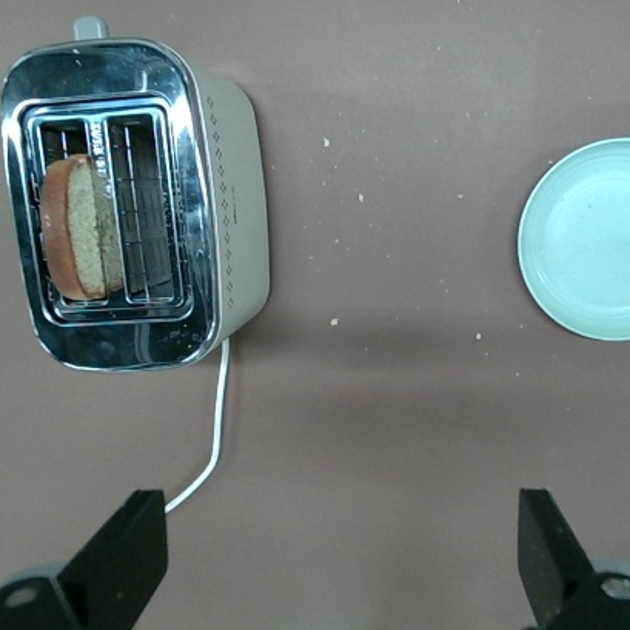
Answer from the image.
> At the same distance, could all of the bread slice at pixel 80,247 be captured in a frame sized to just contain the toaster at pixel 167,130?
Yes
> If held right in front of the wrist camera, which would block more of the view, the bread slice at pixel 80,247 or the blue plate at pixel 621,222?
The blue plate
